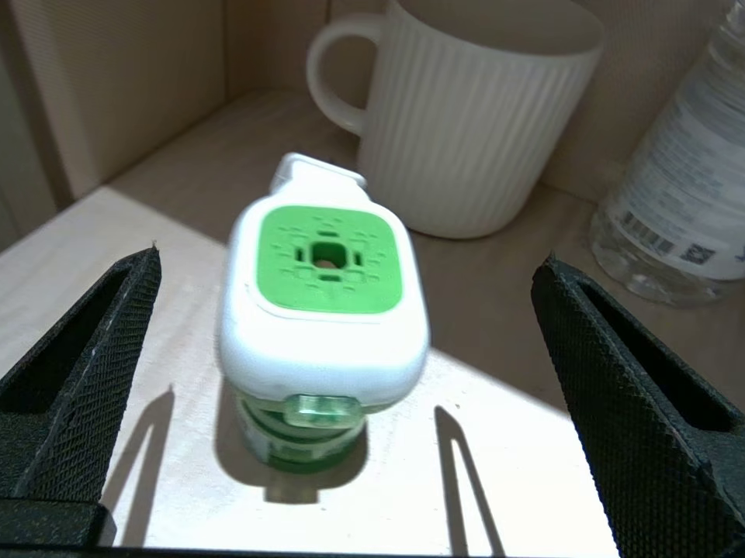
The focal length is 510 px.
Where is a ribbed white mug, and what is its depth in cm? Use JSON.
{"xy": [486, 60], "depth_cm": 17.5}
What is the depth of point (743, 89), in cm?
16.9
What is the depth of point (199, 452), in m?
0.166
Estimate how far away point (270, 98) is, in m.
0.318
